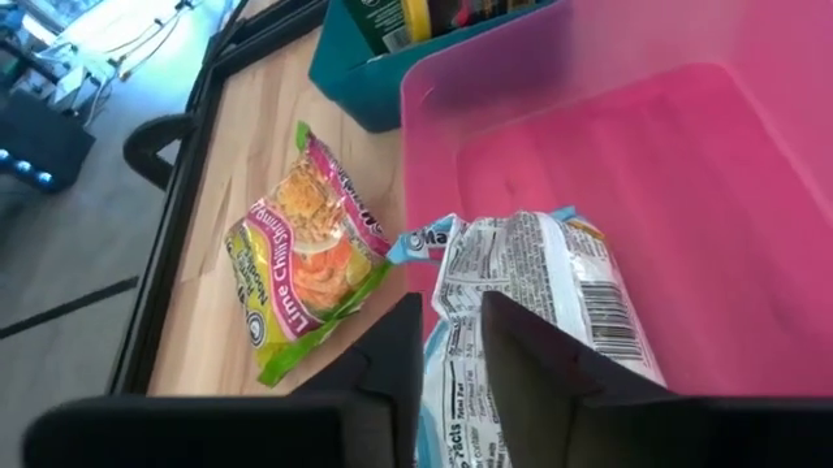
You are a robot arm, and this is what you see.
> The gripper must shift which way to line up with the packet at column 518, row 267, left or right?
right
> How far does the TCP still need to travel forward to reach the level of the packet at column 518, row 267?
approx. 0.049 m
